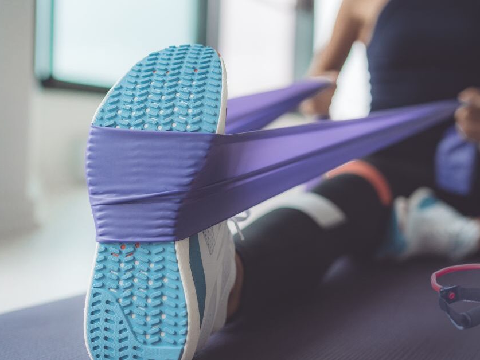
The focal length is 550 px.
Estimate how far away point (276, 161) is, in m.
0.484
